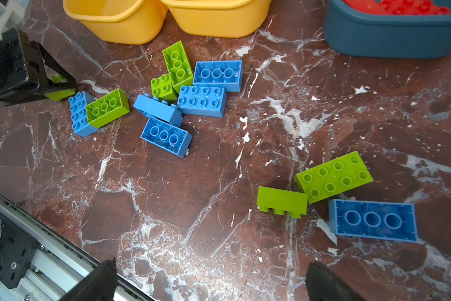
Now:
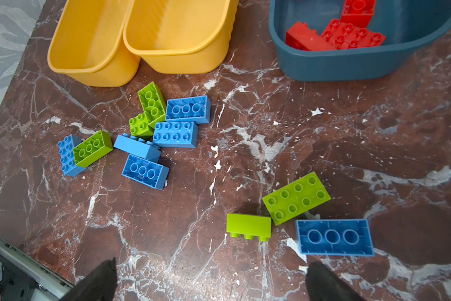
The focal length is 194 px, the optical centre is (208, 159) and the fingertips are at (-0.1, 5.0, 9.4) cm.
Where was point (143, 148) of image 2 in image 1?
[167, 111]
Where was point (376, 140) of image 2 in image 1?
[424, 124]
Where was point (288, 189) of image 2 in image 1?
[327, 167]
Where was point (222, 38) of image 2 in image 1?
out of view
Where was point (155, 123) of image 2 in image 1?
[181, 86]
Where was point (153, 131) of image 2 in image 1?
[178, 95]
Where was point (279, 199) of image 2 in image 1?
[316, 176]
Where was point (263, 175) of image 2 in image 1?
[295, 152]
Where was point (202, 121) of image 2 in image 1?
[233, 89]
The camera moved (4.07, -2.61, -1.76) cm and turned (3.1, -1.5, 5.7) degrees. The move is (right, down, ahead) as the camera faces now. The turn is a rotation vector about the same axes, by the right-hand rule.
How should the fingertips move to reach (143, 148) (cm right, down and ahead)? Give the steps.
Same point in image 1: (167, 111)
Lens distortion: small
With the camera's turn undone = (167, 111) rotated by (-3.1, 1.5, -5.7) degrees = (169, 126)
Parallax in x = 169 - 143 = 26 px
Pixels from centre = 169 - 208 = -39 px
Depth = (focal length × move right - pixels from centre × move ahead) / parallax = (194 × 4.07 - (-39) × (-1.76)) / 26 = (789.58 - 68.64) / 26 = 720.94 / 26 = 27.7 cm
Right of the camera ≈ -9.3 cm
Down from the camera ≈ -1.4 cm
Offset = (right, down, depth) - fingertips = (-9.3, -1.4, 27.7) - (-0.1, 5.0, 9.4) = (-9.2, -6.4, 18.3) cm
If I closed now, would that point be between the fingertips? no
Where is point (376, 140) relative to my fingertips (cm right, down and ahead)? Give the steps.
Same point in image 1: (424, 124)
Lens distortion: small
With the camera's turn undone = (424, 124) rotated by (-3.1, 1.5, -5.7) degrees = (429, 112)
Parallax in x = 429 - 376 = 53 px
Pixels from centre = 429 - 208 = 221 px
Depth = (focal length × move right - pixels from centre × move ahead) / parallax = (194 × 4.07 - 221 × (-1.76)) / 53 = (789.58 - (-388.96)) / 53 = 1178.54 / 53 = 22.2 cm
Right of the camera = (x - centre x) × depth / focal length = (376 - 208) × 22.2 / 194 = 19.2 cm
Down from the camera = (y - centre y) × depth / focal length = (140 - 159) × 22.2 / 194 = -2.2 cm
Offset = (right, down, depth) - fingertips = (19.2, -2.2, 22.2) - (-0.1, 5.0, 9.4) = (19.3, -7.2, 12.8) cm
If I closed now, would that point be between the fingertips? no
